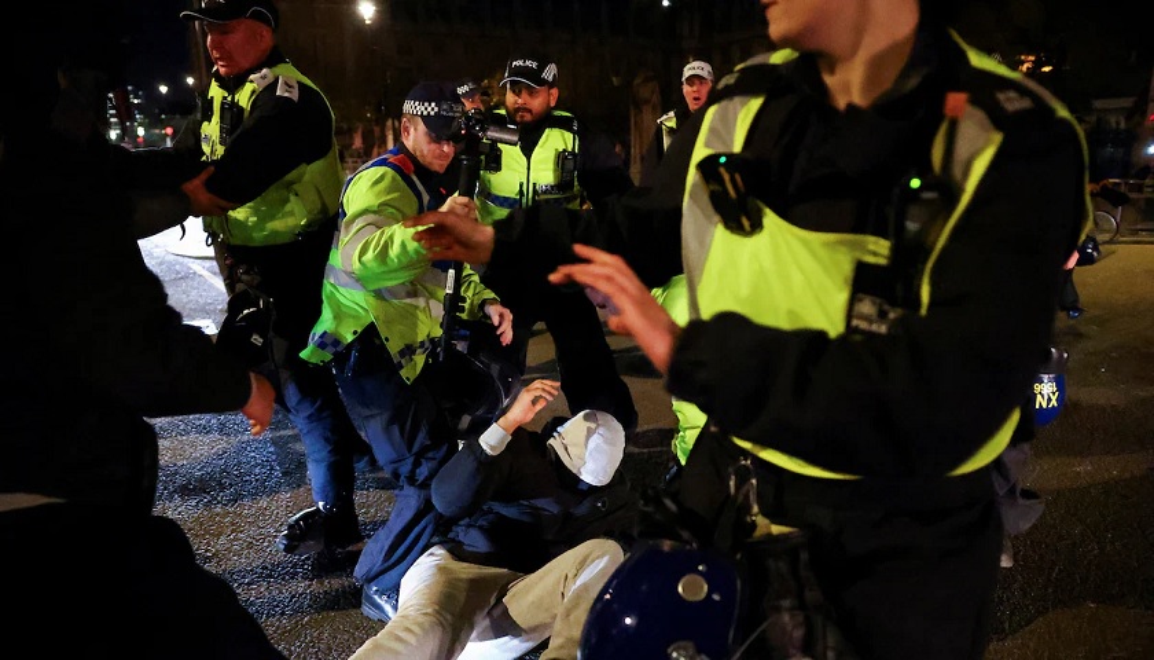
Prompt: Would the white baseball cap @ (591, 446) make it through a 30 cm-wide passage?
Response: Yes

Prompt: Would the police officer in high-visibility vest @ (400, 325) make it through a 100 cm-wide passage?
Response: Yes

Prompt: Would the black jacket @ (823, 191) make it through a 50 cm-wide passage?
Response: No

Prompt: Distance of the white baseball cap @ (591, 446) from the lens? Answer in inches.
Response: 115.7

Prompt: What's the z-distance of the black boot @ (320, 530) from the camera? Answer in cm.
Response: 331.7

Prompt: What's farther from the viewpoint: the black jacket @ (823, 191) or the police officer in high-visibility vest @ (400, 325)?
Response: police officer in high-visibility vest

